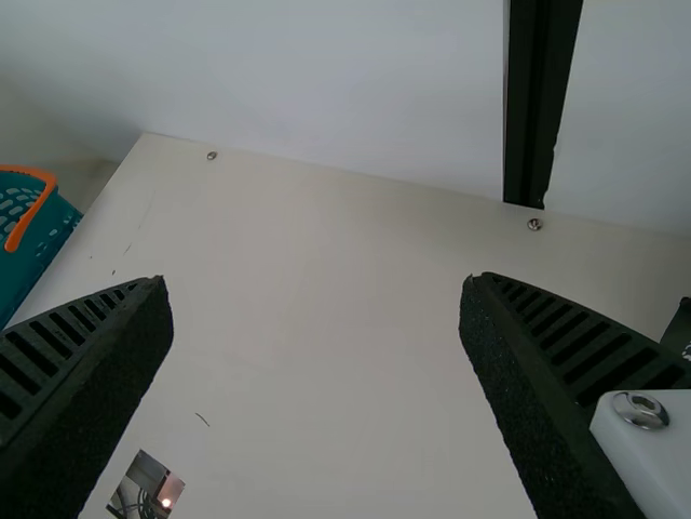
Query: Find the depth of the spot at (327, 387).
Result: 16.0 inches
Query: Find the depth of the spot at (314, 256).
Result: 18.8 inches
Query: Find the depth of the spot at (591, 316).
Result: 3.4 inches
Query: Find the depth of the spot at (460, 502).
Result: 13.1 inches
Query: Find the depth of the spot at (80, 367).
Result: 3.0 inches
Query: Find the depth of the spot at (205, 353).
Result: 18.2 inches
